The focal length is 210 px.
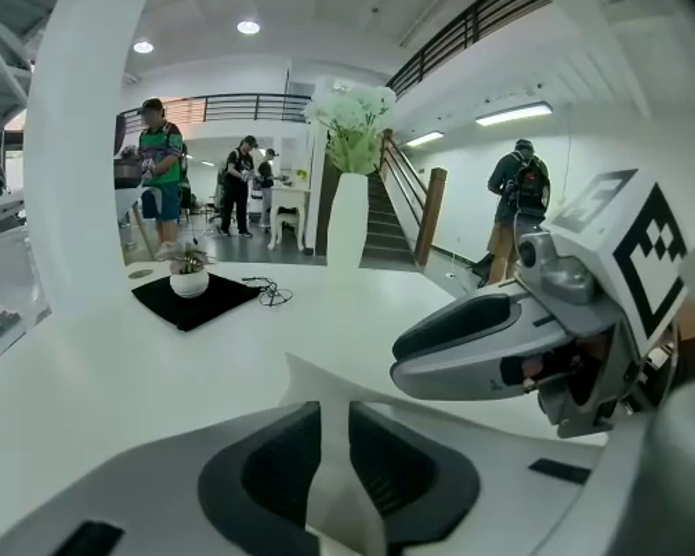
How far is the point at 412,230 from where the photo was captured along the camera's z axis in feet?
9.711

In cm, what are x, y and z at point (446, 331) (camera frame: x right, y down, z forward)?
(7.5, 3.9, 14.8)

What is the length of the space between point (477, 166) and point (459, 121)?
913 millimetres

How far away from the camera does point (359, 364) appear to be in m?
0.212

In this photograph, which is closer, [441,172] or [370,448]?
[370,448]

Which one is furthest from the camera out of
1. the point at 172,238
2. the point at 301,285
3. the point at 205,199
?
the point at 205,199

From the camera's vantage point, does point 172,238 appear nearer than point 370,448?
No

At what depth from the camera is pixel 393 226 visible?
307.0 cm

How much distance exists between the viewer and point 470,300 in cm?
14.1

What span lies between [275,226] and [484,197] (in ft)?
10.290

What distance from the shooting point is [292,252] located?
2448 mm

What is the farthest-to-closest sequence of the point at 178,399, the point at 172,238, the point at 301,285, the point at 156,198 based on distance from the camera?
the point at 172,238
the point at 156,198
the point at 301,285
the point at 178,399

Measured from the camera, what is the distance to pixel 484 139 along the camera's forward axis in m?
2.841

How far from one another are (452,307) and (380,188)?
3708 mm

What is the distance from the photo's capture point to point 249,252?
232.5 centimetres

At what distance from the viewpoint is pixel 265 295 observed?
0.328m

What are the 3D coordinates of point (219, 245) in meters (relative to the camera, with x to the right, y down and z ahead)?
(-1.696, -0.463, 2.494)

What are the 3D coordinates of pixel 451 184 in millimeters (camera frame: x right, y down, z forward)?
(1947, -1770, 3640)

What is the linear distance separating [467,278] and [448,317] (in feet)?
9.392

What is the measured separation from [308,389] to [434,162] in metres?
4.981

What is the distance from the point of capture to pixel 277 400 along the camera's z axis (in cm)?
15.1

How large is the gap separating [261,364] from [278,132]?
18.632 feet
